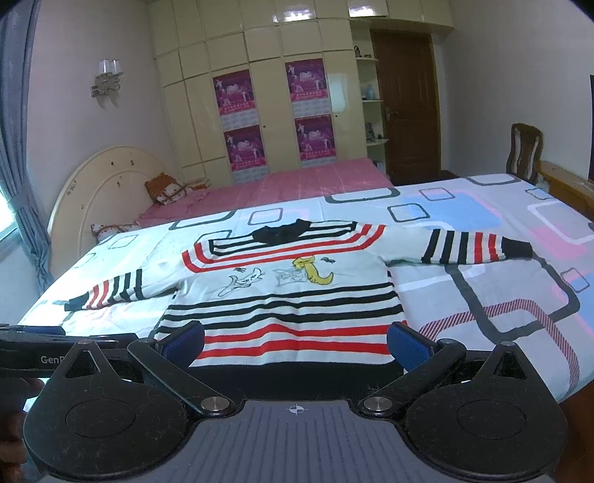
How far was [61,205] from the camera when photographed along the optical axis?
106.3cm

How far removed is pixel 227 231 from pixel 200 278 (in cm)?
25.4

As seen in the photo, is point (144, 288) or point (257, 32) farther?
point (257, 32)

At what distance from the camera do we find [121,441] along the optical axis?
37 mm

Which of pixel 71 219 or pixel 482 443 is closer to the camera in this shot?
pixel 482 443

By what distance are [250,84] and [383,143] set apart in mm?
1675

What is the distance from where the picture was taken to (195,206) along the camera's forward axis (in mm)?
2043

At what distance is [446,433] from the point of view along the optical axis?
0.042m

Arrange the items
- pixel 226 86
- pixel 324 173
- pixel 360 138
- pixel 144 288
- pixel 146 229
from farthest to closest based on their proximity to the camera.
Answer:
pixel 360 138
pixel 226 86
pixel 324 173
pixel 146 229
pixel 144 288

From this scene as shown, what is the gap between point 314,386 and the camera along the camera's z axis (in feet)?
1.045

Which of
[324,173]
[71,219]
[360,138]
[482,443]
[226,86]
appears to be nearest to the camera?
[482,443]

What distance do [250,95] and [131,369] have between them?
9.399ft

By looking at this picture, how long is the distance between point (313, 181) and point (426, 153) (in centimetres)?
219.5

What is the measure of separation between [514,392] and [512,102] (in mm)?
2848

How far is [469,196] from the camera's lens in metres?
0.749

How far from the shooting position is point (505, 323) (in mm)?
332

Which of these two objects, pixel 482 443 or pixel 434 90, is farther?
pixel 434 90

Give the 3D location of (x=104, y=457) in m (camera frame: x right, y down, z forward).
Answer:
(-0.036, 0.037, 0.031)

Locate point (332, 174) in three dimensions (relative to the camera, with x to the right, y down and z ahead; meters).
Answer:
(0.257, -0.596, 1.970)

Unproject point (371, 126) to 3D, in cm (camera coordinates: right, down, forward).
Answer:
(87.1, -153.6, 295.5)

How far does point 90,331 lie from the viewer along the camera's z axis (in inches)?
17.80

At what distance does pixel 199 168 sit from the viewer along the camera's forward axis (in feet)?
8.955

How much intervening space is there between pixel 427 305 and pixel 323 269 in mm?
214
